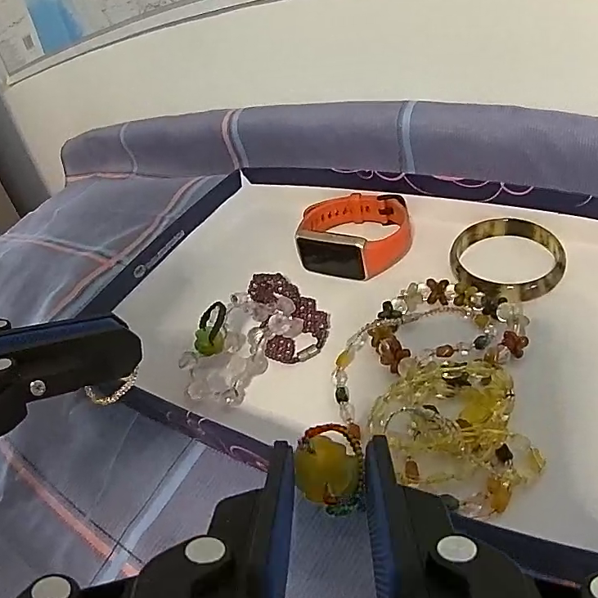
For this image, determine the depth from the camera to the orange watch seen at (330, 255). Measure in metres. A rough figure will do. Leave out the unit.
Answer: 0.27
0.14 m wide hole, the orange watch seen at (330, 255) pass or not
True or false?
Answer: True
